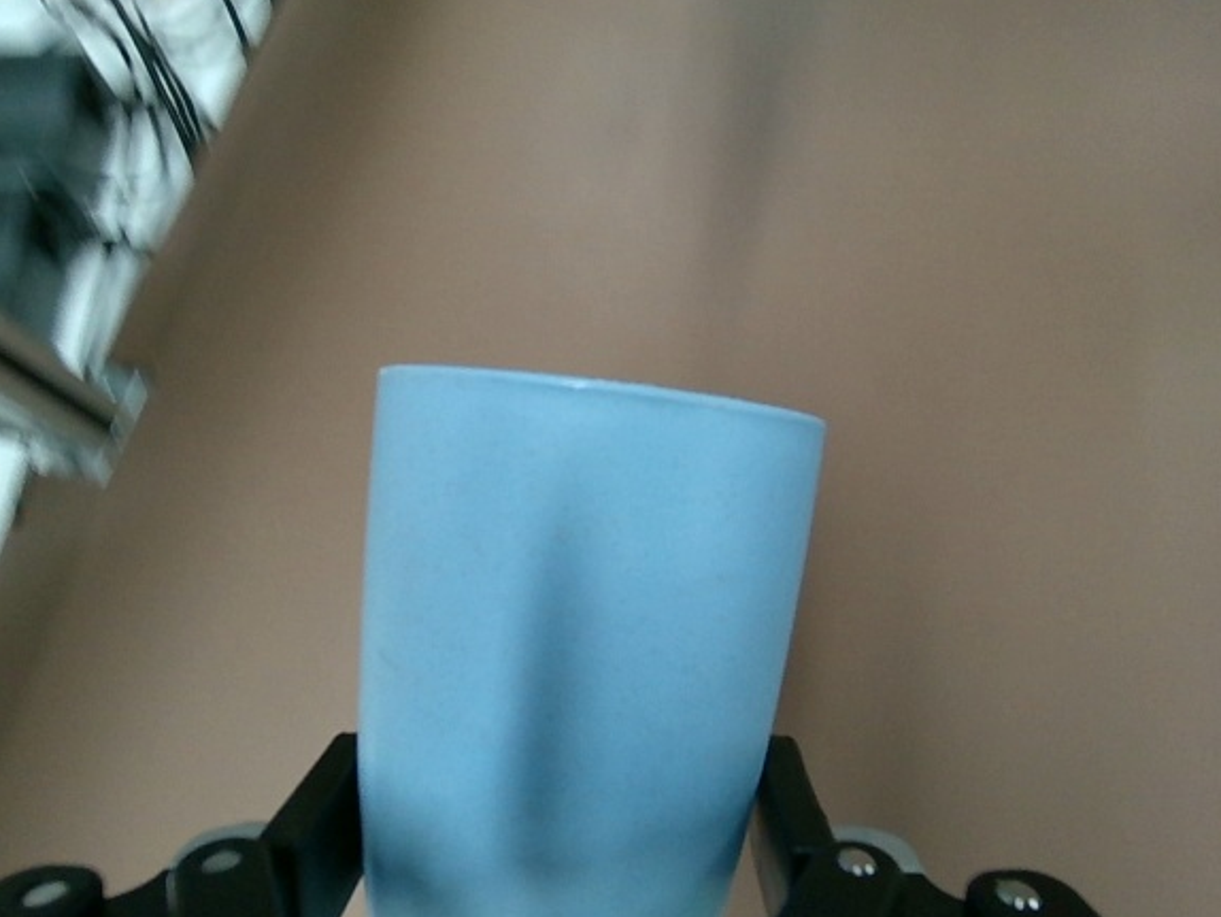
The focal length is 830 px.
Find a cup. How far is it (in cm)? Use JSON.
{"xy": [583, 543], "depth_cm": 10.3}
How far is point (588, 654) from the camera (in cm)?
10.6
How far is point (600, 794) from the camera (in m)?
0.11
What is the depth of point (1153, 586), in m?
0.49
